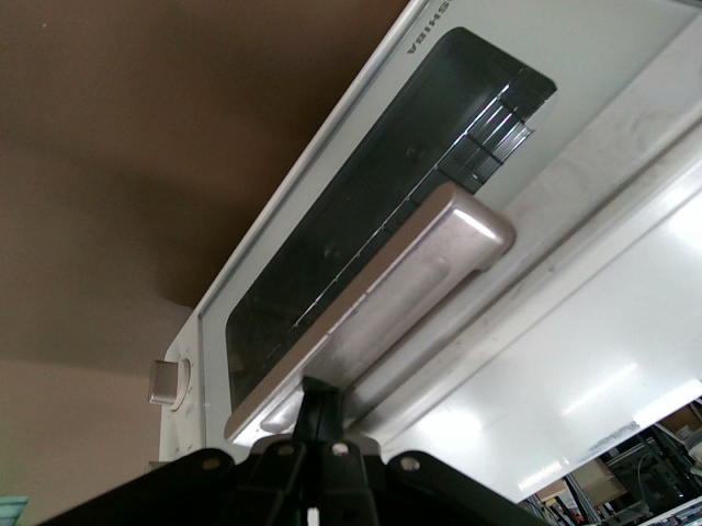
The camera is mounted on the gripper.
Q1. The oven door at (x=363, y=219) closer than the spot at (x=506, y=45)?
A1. No.

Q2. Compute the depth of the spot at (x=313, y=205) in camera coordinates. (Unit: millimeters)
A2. Roughly 242 millimeters.

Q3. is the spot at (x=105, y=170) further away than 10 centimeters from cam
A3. Yes.

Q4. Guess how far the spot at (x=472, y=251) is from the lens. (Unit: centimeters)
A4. It's about 12.3 centimeters away.

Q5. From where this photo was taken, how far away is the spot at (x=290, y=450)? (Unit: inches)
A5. Looks like 4.2 inches.

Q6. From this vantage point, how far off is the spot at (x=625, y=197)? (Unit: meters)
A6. Somewhere near 0.107 meters.

